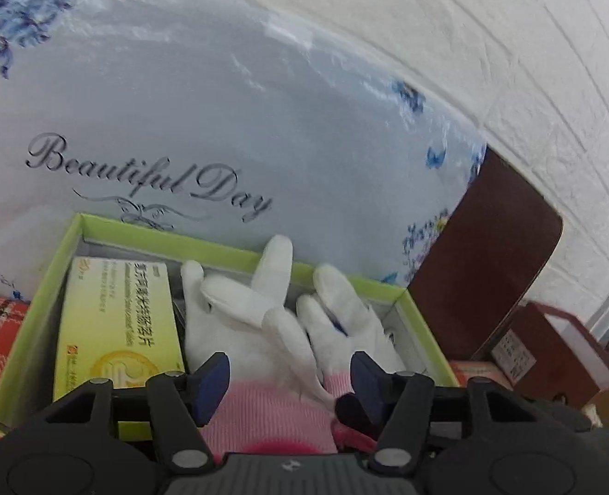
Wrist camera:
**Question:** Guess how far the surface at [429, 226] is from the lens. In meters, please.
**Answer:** roughly 0.280m

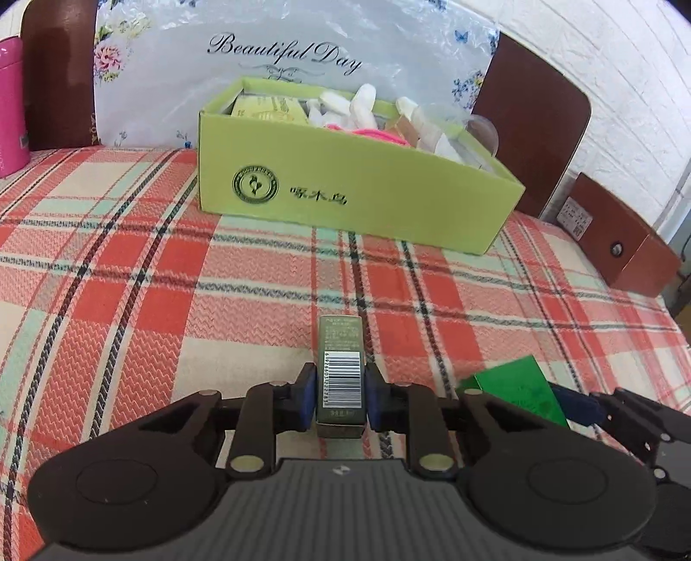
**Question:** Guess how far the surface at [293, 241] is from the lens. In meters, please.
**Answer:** roughly 0.246m

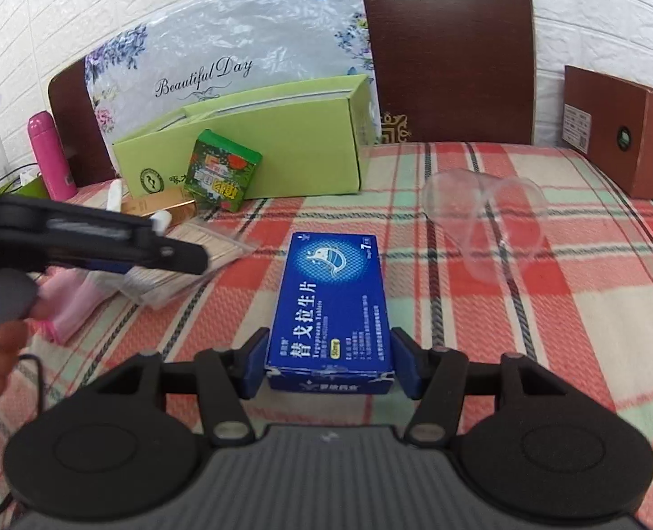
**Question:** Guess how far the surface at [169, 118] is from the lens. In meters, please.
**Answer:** roughly 0.398m

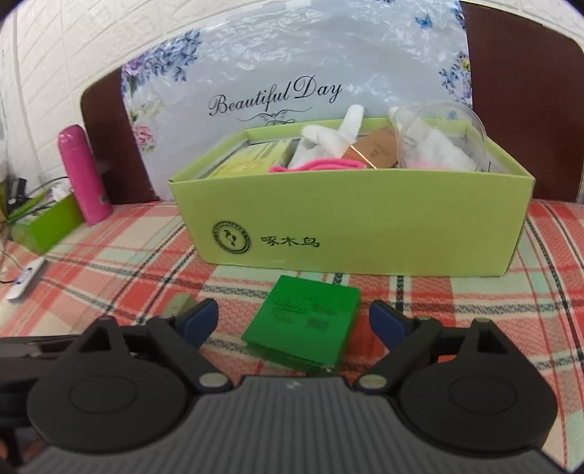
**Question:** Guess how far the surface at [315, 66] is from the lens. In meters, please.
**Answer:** roughly 0.258m

